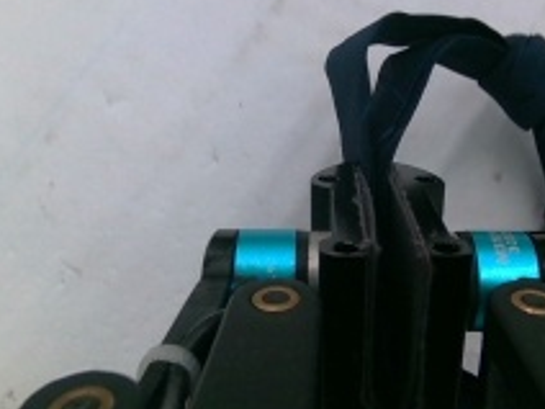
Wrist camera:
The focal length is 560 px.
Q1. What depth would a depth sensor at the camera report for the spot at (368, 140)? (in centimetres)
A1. 11.0

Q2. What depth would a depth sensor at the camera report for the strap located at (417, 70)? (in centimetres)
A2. 10.5

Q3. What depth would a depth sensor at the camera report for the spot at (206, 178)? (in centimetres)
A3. 15.1

